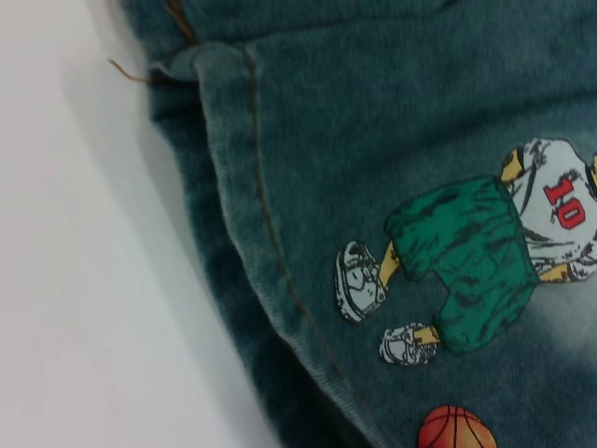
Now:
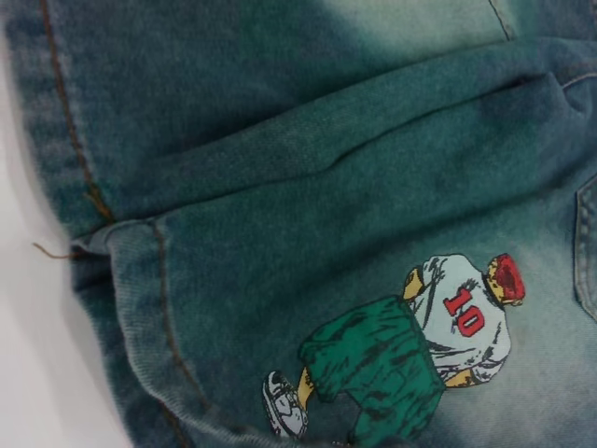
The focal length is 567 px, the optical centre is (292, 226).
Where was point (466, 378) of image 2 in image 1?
[562, 273]
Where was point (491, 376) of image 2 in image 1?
[588, 274]
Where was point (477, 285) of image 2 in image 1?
[579, 176]
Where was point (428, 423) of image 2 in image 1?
[519, 316]
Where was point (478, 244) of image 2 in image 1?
[585, 132]
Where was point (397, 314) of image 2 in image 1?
[494, 195]
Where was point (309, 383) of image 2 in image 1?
[394, 257]
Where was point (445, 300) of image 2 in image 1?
[545, 187]
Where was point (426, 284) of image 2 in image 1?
[526, 168]
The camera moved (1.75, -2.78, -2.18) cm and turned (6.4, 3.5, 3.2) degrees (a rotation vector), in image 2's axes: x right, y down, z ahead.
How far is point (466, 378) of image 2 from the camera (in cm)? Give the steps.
In image 1: (562, 273)
Lens distortion: small
Without the rotation = (562, 273) rotated by (-6.4, -3.5, -3.2) degrees = (528, 321)
Parallax in x = 528 - 466 = 62 px
Pixels from centre = 528 - 292 = 236 px
Depth = (focal length × move right - pixels from centre × move ahead) / parallax = (567 × 1.75 - 236 × (-2.18)) / 62 = (992.25 - (-514.48)) / 62 = 1506.73 / 62 = 24.3 cm
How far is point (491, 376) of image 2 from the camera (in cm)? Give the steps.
In image 1: (588, 274)
Lens distortion: small
Without the rotation = (588, 274) rotated by (-6.4, -3.5, -3.2) degrees = (553, 321)
Parallax in x = 553 - 491 = 62 px
Pixels from centre = 553 - 292 = 261 px
Depth = (focal length × move right - pixels from centre × move ahead) / parallax = (567 × 1.75 - 261 × (-2.18)) / 62 = (992.25 - (-568.98)) / 62 = 1561.23 / 62 = 25.2 cm
